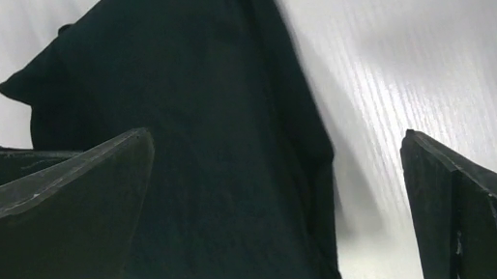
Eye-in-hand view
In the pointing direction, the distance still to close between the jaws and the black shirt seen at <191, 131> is 7.4 cm.
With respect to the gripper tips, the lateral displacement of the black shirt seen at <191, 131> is 5.8 cm to the left.
